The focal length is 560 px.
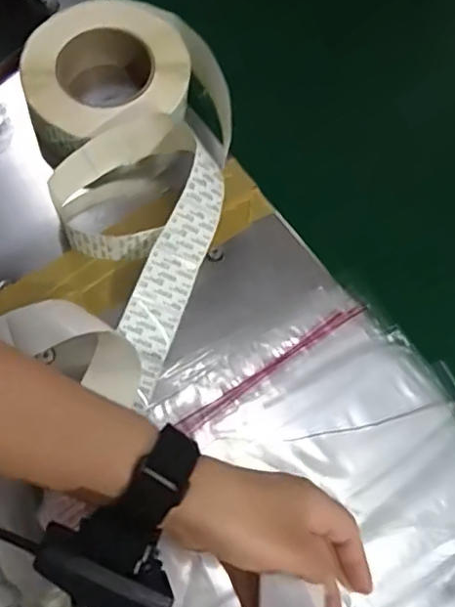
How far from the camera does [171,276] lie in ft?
1.301

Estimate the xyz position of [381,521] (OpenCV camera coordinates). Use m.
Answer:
(0.093, 0.139, 0.393)

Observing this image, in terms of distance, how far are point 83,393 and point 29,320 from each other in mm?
112

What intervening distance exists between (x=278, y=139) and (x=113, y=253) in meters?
0.666

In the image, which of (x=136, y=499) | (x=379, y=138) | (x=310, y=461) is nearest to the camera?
(x=136, y=499)

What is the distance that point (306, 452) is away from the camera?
0.396 meters

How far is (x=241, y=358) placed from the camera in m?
0.408

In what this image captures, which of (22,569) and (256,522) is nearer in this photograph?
(256,522)

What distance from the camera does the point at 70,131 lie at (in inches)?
16.01

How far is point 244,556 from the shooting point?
29.5 centimetres

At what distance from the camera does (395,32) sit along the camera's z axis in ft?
2.965

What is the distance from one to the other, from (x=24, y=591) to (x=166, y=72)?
1.338 ft

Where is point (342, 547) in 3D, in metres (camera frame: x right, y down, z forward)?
(0.061, 0.139, 0.347)

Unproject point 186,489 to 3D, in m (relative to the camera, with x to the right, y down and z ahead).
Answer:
(-0.023, 0.091, 0.283)

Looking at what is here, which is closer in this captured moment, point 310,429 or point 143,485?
point 143,485

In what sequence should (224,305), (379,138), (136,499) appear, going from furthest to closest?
1. (379,138)
2. (224,305)
3. (136,499)

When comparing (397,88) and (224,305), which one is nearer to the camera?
(224,305)

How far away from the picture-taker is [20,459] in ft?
0.952

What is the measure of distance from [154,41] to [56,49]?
82 mm

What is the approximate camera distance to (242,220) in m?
0.454

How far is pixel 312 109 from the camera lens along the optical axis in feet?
3.200

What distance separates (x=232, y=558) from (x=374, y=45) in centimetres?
85.7

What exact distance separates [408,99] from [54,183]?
76.1cm
